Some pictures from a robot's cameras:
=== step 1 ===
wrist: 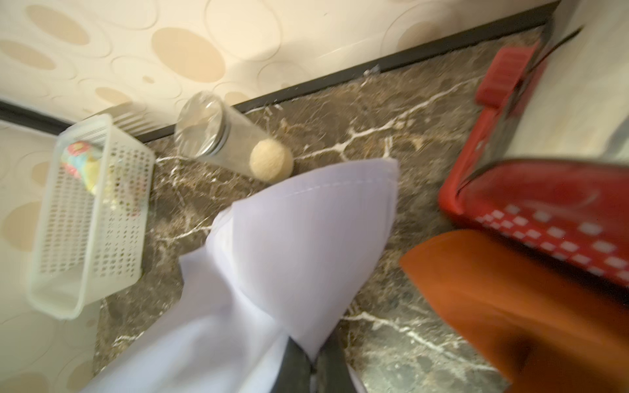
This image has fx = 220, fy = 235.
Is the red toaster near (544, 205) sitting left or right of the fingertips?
right

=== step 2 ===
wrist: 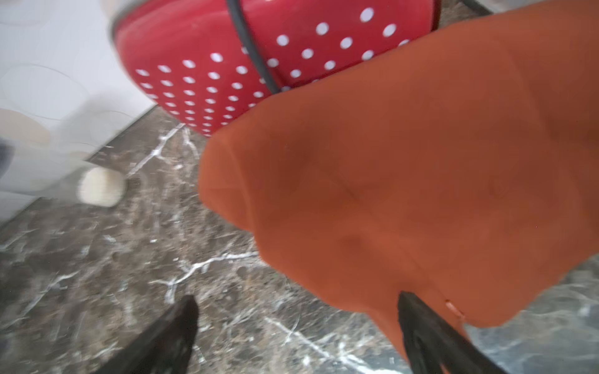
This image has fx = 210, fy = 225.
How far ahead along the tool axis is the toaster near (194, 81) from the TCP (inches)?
4.7

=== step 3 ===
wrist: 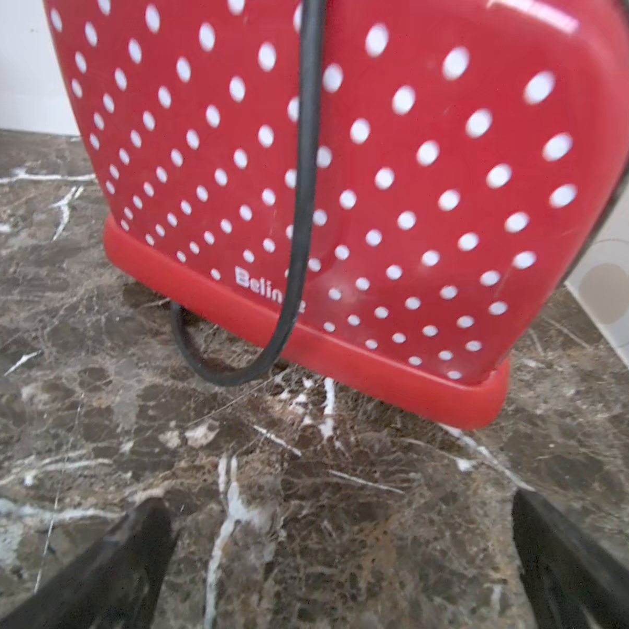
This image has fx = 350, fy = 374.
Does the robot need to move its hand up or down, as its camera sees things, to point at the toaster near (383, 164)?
up

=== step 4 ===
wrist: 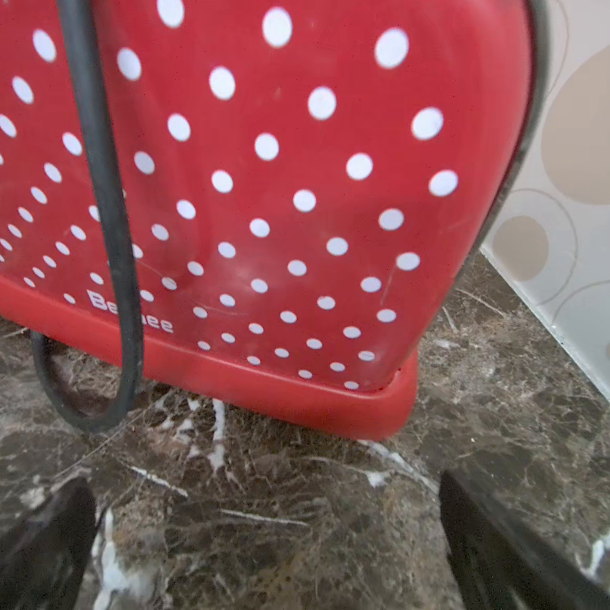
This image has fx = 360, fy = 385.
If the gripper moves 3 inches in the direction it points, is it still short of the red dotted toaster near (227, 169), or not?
Nope.

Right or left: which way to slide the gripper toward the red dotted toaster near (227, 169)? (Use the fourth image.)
left

